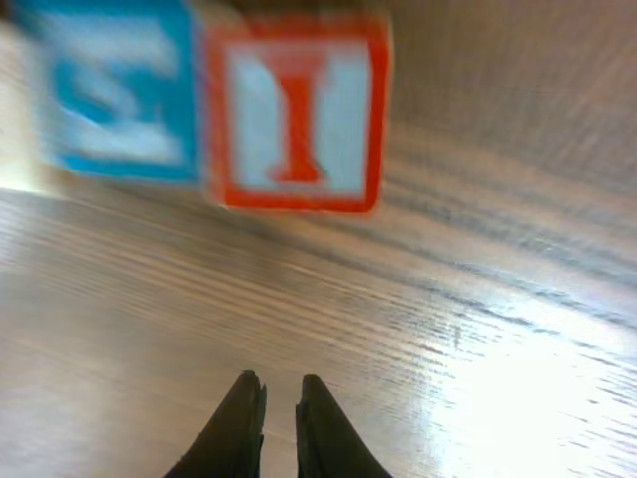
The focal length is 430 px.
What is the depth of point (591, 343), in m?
0.104
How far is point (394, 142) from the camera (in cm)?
9.5
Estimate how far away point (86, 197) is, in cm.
11.7
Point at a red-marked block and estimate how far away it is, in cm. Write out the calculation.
Location: (297, 68)
Endpoints: (209, 114), (384, 114)
Size in the image = 384 - 209 = 175 px
Actual size ≈ 2.8 cm
Distance = focal length × actual size / size in the image = 430 × 2.8 / 175 = 6.9 cm
